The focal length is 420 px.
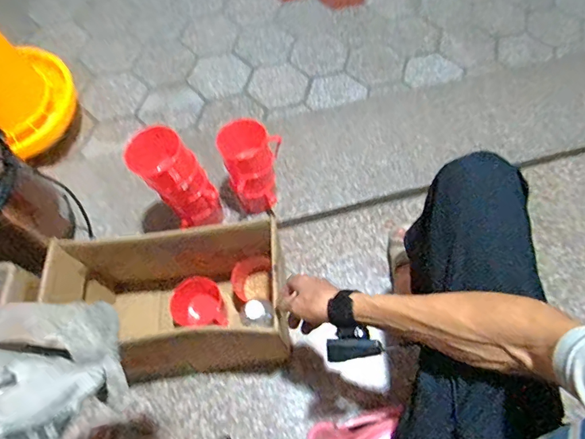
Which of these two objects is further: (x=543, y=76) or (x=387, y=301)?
(x=543, y=76)

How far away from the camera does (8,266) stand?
30.06 inches

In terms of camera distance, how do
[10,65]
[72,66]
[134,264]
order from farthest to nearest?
1. [72,66]
2. [10,65]
3. [134,264]

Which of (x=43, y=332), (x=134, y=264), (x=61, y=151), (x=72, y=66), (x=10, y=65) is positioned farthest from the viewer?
(x=72, y=66)

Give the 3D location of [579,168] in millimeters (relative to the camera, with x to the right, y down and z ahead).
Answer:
(743, -133, 1023)

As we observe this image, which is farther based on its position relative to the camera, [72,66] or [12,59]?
[72,66]

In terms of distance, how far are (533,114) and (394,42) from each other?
17.76 inches

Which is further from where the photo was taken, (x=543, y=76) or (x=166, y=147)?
(x=543, y=76)

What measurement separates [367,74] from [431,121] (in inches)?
10.79

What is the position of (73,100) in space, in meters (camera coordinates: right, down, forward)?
(-0.560, -0.306, 1.137)

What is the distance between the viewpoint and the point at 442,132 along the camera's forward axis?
3.336 feet

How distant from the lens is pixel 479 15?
1.267 m

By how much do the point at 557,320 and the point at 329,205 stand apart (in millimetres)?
645

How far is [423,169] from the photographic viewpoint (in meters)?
0.995

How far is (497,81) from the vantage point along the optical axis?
1104 millimetres

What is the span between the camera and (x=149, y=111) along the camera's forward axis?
46.12 inches

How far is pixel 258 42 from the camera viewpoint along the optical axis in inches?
50.13

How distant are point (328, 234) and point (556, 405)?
65.3cm

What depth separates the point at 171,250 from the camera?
81.4 centimetres

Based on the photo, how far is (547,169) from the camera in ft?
3.352

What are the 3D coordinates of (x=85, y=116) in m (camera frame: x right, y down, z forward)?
(-0.559, -0.279, 1.203)

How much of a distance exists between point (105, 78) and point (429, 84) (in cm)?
92.2

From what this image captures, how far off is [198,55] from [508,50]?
914 millimetres
